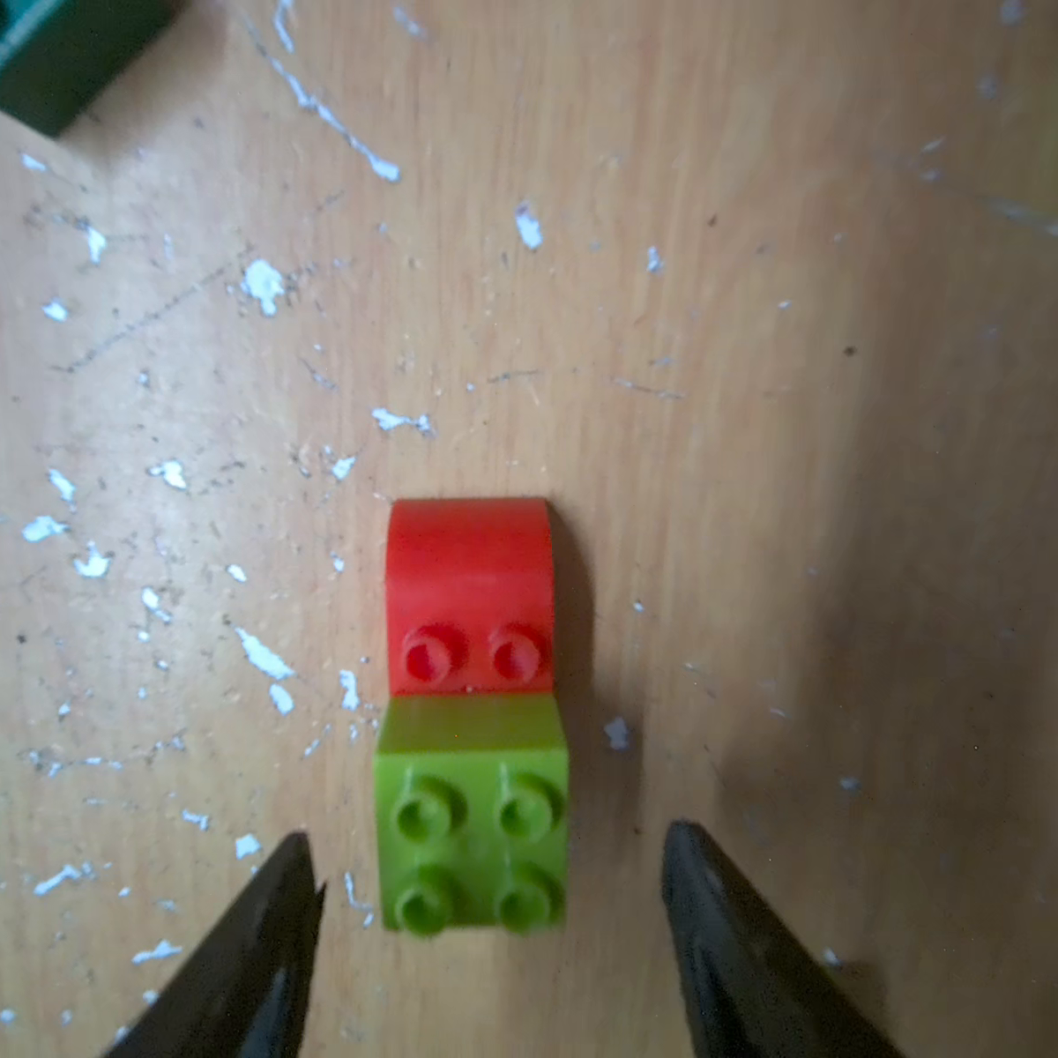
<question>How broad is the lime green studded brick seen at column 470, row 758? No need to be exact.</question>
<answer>3 cm</answer>
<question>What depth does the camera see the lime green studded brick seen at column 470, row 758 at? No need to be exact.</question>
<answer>9 cm</answer>
